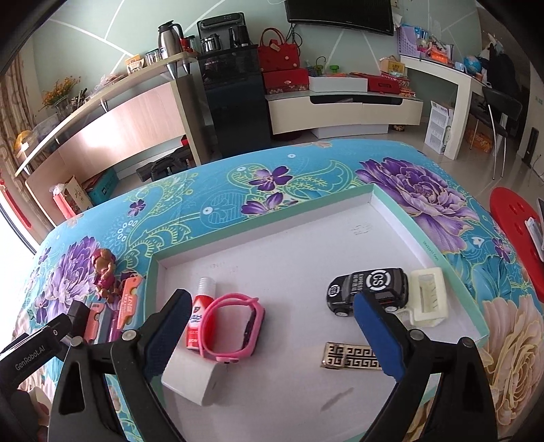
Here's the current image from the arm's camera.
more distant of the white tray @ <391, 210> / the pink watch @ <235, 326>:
The white tray
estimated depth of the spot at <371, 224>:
23.3 cm
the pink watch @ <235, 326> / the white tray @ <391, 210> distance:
21.7 cm
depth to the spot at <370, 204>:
25.6 cm
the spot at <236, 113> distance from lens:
103.5 cm
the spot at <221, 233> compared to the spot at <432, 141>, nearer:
The spot at <221, 233>
